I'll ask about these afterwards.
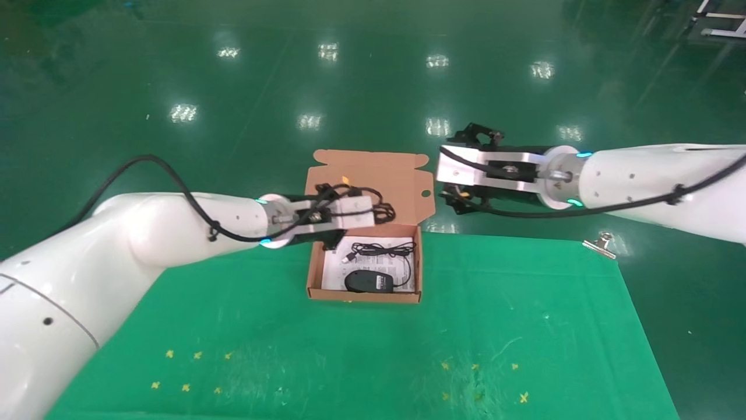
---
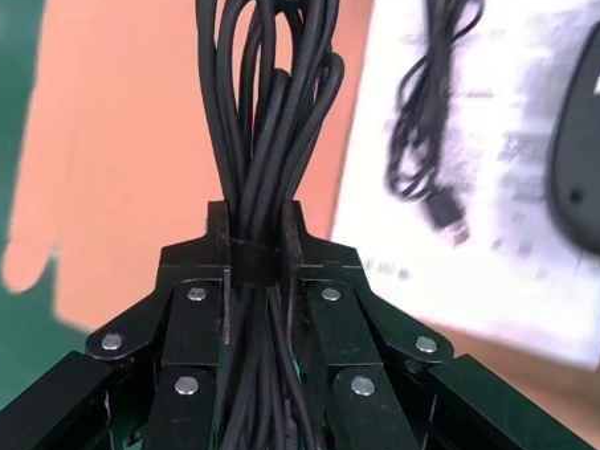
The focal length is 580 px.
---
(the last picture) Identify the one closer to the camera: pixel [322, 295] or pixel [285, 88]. Pixel [322, 295] is nearer the lens.
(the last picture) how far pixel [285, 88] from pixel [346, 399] They're about 88mm apart.
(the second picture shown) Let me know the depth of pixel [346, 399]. About 92mm.
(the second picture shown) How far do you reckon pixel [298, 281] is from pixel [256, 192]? It's about 32mm.
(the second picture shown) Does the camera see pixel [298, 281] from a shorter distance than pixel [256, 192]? Yes
